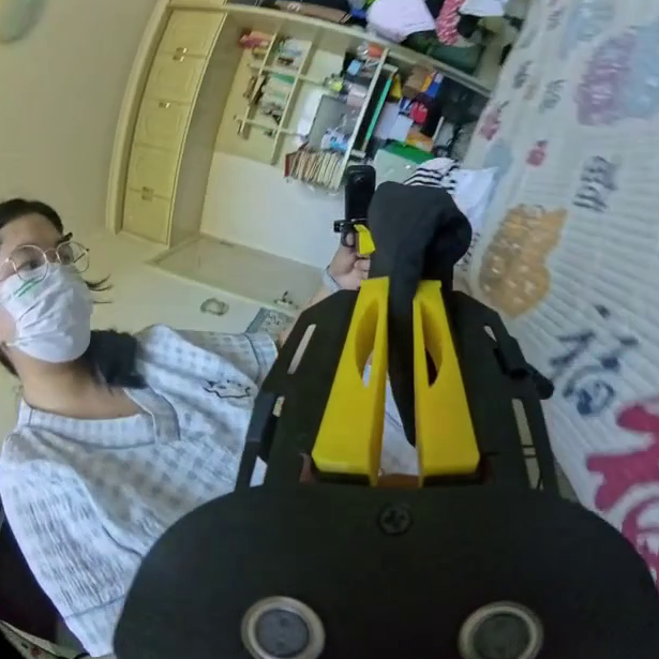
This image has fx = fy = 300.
<question>What is the depth value of point (363, 96)?
Options: 3.90 m | 1.78 m</question>
<answer>1.78 m</answer>
<question>Of point (648, 363) and point (433, 152), which is a longer way from the camera?
Options: point (648, 363) | point (433, 152)</question>
<answer>point (433, 152)</answer>
<question>Can you estimate how far point (259, 228) is from point (648, 363)?
Options: 0.97 m | 3.09 m | 1.73 m | 5.49 m</question>
<answer>3.09 m</answer>
<question>What's the distance from my viewpoint to point (198, 184)?
Options: 2.55 m | 1.56 m</question>
<answer>2.55 m</answer>
<question>Depth estimate for point (259, 228), please.
Options: 2.89 m | 1.84 m</question>
<answer>2.89 m</answer>
<question>Let me know the depth of point (337, 395).
Options: 0.08 m | 0.24 m | 0.41 m | 0.13 m</question>
<answer>0.08 m</answer>
<question>How long would a straight line from point (433, 152) to point (198, 184) be?
Options: 2.19 m | 1.30 m</question>
<answer>2.19 m</answer>
